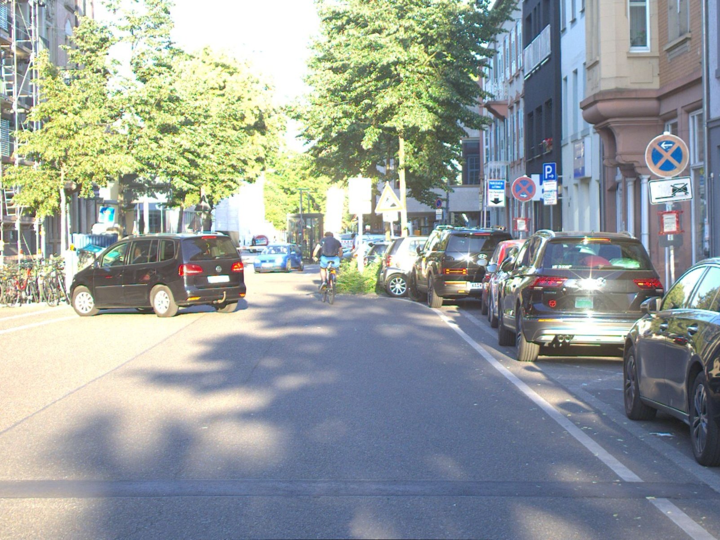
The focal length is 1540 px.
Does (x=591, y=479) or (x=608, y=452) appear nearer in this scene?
(x=591, y=479)

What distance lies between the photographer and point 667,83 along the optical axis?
3314 centimetres

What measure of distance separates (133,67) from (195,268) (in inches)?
1003

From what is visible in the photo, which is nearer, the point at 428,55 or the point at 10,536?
the point at 10,536

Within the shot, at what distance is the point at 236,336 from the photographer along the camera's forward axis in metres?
23.6

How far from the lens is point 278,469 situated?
1030 cm

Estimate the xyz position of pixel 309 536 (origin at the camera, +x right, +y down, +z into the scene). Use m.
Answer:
(-0.26, 1.37, 7.96)

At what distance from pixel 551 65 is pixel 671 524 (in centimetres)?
4540

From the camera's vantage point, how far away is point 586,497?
9.34 metres

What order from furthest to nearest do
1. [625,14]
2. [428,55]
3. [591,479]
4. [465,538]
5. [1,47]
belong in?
[1,47] → [428,55] → [625,14] → [591,479] → [465,538]

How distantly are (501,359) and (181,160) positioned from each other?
33.4 meters

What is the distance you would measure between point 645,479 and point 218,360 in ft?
32.1

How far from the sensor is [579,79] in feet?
160

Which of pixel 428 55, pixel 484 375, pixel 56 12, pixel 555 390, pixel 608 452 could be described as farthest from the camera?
pixel 56 12

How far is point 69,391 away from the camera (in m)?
15.5

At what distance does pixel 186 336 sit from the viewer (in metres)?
23.7

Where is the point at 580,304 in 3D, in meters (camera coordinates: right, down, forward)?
(2.65, 0.41, 18.58)

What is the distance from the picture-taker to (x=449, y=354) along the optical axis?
66.3 feet

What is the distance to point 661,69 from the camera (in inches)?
1304

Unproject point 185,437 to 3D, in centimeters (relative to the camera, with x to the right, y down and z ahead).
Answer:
(-134, 127, 1178)

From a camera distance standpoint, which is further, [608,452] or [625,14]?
[625,14]

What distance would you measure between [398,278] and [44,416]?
86.2 ft

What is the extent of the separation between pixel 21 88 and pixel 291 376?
1519 inches
